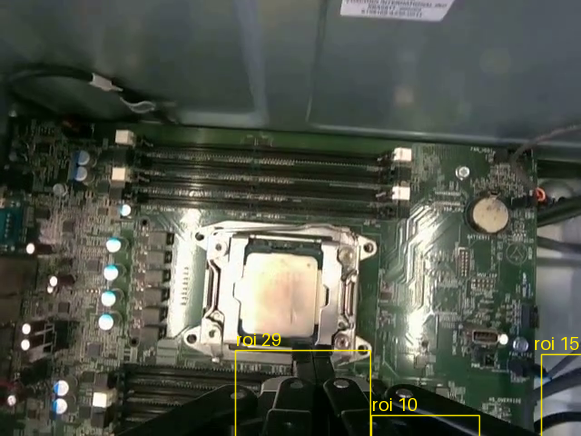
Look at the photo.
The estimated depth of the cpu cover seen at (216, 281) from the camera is 0.19 metres.
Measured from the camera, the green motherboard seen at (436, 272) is 0.20 metres away.
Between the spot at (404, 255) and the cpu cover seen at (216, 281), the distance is 0.10 metres.
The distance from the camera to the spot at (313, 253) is 0.20 metres.
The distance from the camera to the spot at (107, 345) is 0.20 metres.
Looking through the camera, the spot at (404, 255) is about 0.20 metres away.
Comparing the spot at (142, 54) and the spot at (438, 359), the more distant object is the spot at (438, 359).
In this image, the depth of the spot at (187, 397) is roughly 0.19 metres.
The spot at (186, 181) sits 0.20 metres from the camera.
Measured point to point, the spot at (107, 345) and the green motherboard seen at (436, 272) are 0.19 metres apart.
